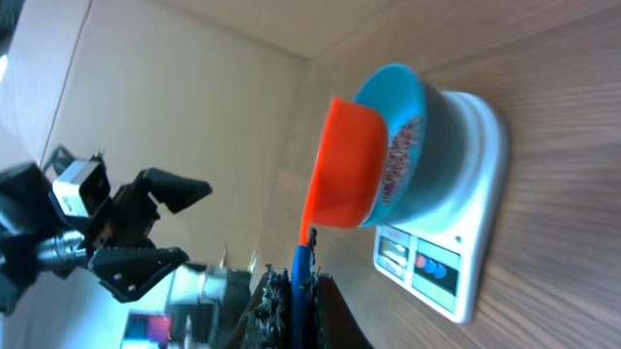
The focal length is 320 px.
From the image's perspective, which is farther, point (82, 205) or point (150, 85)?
point (150, 85)

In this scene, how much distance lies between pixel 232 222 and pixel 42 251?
0.773 m

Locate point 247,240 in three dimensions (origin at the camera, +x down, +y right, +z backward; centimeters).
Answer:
(23.6, -22.4, -113.5)

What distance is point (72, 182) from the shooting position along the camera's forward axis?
11.08 inches

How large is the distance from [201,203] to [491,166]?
94.2 centimetres

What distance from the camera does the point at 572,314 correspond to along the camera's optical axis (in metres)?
0.218

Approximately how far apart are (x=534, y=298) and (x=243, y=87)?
95.7 cm

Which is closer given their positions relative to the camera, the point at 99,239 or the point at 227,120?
the point at 99,239

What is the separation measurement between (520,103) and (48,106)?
109.8cm

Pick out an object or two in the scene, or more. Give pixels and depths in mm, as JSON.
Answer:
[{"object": "red scoop", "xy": [341, 166], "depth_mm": 134}]

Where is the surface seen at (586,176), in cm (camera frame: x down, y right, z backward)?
(0.2, 19.8, -22.8)

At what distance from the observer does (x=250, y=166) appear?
3.581ft

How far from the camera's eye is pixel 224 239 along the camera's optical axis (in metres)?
1.110

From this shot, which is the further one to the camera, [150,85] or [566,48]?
[150,85]

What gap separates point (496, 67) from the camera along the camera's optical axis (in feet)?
1.067

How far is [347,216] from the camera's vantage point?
0.143 metres

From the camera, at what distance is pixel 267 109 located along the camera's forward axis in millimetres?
1072

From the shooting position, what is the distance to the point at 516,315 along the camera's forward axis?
0.251 m
